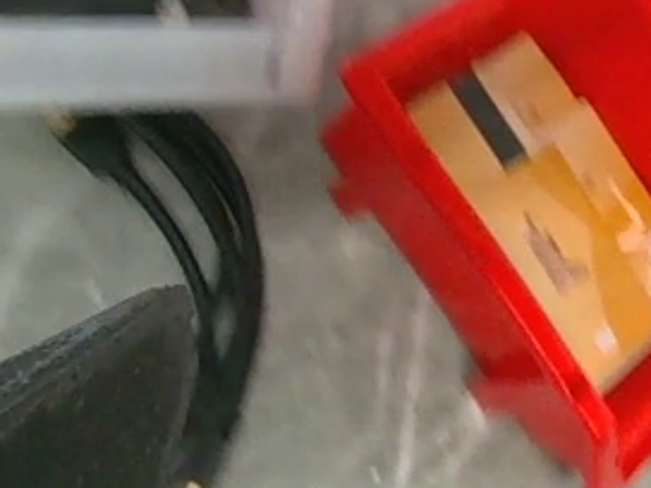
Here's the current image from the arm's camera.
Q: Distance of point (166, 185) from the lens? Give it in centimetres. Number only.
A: 37.4
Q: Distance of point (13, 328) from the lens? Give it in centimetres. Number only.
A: 35.7
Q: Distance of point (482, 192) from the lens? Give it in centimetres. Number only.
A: 38.6
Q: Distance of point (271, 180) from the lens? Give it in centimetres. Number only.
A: 38.6
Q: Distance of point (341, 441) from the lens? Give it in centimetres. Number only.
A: 37.8
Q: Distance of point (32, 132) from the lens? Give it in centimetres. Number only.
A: 36.7
